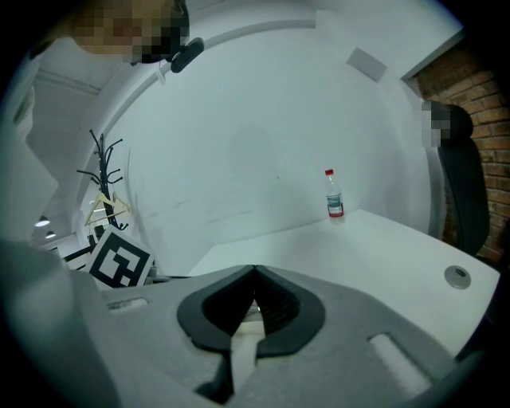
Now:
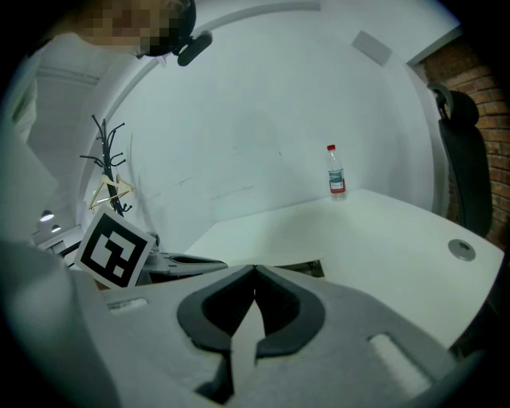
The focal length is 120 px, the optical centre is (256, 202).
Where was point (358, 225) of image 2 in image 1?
[357, 253]
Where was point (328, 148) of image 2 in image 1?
[326, 173]
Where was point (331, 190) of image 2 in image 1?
[330, 214]
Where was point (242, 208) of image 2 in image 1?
[241, 231]
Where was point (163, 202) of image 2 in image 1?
[161, 222]
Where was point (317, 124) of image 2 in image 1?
[314, 147]
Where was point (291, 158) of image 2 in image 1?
[289, 182]
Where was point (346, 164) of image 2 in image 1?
[344, 187]
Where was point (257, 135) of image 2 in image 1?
[255, 159]
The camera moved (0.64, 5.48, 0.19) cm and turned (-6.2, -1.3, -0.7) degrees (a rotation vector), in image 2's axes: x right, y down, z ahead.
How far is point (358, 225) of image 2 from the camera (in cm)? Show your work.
Same point in image 1: (357, 253)
Lens distortion: too large to triangulate
Estimated depth: about 26.3 cm
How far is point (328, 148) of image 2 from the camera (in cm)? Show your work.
Same point in image 1: (326, 173)
Lens distortion: too large to triangulate
Estimated depth: about 41.7 cm
